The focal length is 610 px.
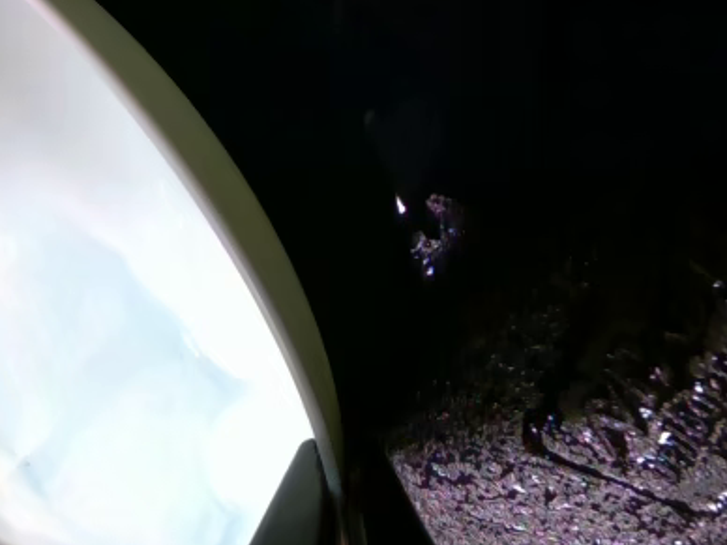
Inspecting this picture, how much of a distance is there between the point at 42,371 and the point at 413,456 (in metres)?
0.076

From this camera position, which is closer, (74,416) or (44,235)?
(44,235)

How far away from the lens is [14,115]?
3.53 inches

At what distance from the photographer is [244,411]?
101mm

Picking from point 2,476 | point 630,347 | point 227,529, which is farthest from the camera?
point 2,476

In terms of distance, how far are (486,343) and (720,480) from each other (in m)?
0.033

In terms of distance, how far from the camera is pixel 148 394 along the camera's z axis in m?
0.109

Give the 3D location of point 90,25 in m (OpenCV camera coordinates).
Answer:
(-0.035, -0.032, 0.076)

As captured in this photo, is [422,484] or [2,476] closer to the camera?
[422,484]

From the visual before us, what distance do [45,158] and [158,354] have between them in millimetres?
37

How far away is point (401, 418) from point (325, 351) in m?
0.016

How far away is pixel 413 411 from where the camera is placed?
0.302 ft

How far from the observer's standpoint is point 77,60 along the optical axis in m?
0.081

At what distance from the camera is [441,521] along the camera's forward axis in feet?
0.330

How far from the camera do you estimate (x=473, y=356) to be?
8.4 centimetres

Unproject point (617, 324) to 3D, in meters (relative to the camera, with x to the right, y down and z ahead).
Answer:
(0.030, 0.006, 0.075)

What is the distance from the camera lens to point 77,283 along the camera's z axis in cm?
10.3

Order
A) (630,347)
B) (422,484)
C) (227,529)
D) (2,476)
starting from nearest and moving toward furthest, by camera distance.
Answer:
(630,347)
(422,484)
(227,529)
(2,476)

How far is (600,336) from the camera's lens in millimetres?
76

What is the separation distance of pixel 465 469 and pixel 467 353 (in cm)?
2.1

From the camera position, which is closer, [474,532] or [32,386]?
[474,532]

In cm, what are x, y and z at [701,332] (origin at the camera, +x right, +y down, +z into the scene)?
(3.9, 0.7, 7.2)

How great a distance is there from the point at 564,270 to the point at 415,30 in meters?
0.033
